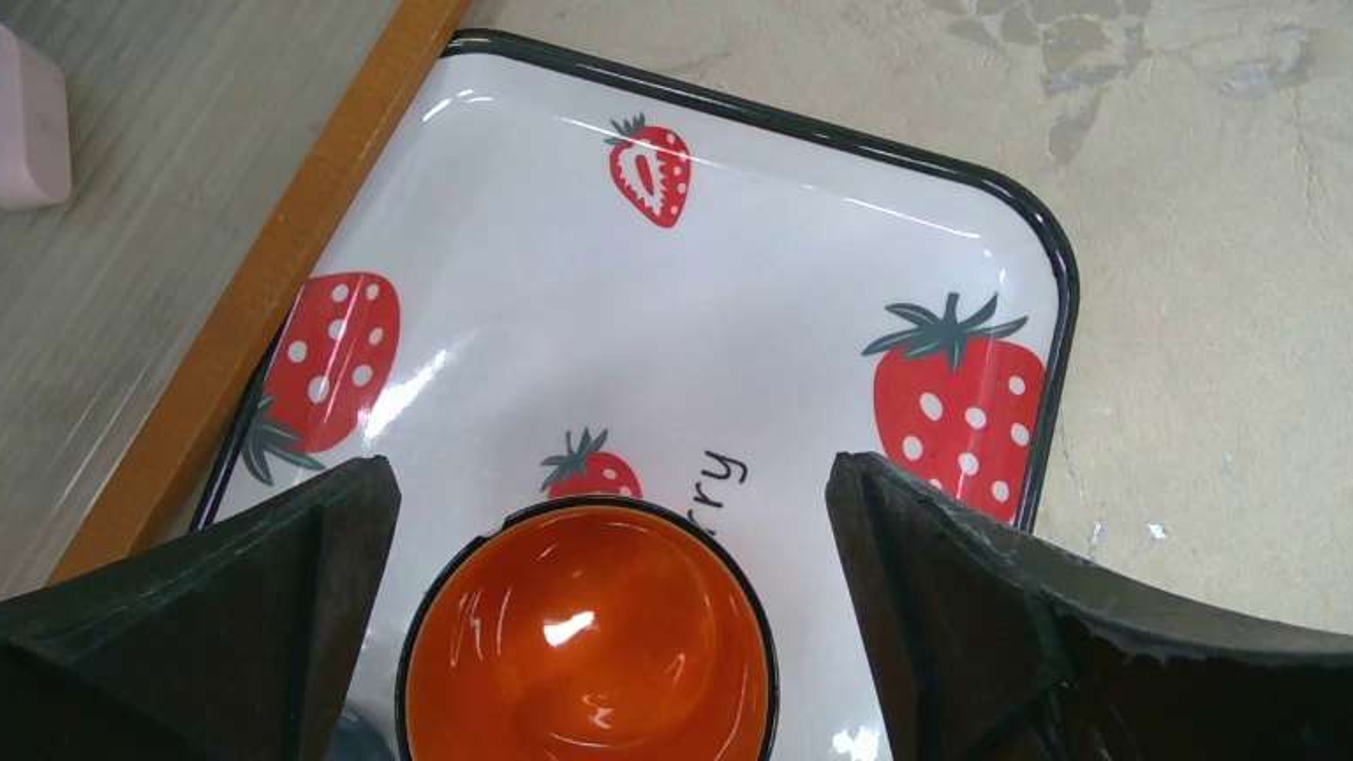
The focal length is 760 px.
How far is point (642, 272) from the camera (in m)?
0.28
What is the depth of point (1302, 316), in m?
0.28
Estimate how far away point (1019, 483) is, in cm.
25.4
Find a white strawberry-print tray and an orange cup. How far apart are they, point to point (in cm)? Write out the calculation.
White strawberry-print tray: pixel (661, 293), depth: about 27.6 cm
Orange cup: pixel (589, 645), depth: about 24.9 cm
Offset across the image: about 12.0 cm
Depth offset = 27.6 - 24.9 = 2.7 cm
Distance = sqrt(offset across the image^2 + depth offset^2) = sqrt(12.0^2 + 2.7^2) = 12.3 cm
